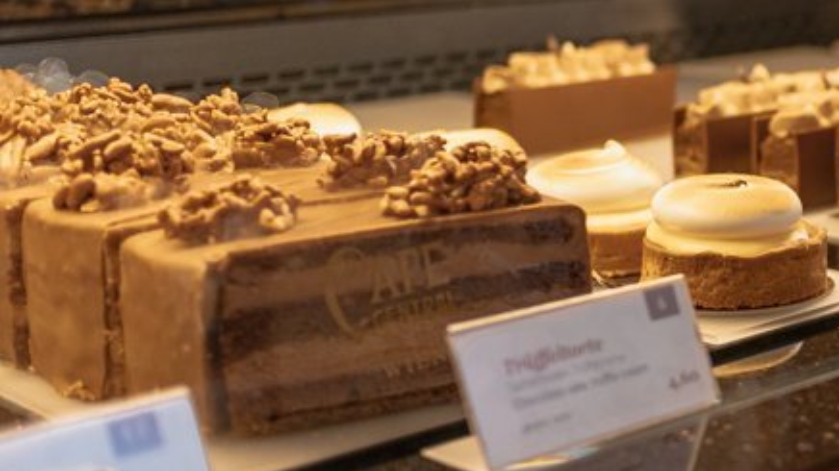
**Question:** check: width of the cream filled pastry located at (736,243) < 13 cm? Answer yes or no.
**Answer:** yes

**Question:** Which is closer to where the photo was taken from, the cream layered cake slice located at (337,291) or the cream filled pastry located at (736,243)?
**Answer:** cream layered cake slice

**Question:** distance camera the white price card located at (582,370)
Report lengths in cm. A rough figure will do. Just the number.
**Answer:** 69

